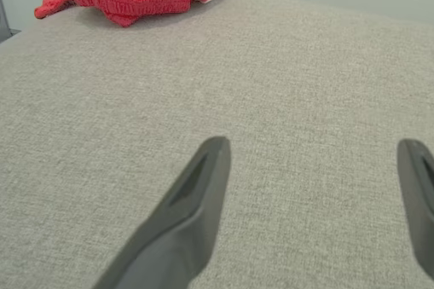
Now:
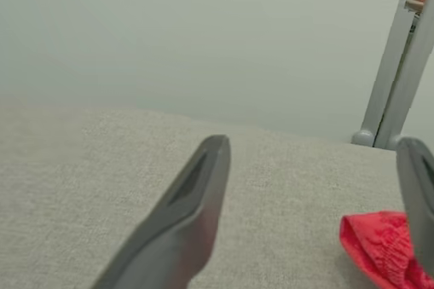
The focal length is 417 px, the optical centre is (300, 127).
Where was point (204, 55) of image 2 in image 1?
out of view
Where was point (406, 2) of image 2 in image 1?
out of view
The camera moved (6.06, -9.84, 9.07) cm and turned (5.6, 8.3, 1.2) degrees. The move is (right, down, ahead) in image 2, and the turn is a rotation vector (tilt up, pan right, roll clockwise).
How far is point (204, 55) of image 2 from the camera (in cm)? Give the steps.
In image 1: out of view, so can't triangulate
Estimated depth ~ 69.8 cm
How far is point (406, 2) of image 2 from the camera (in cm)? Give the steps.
In image 1: out of view, so can't triangulate
Estimated depth ~ 65.4 cm
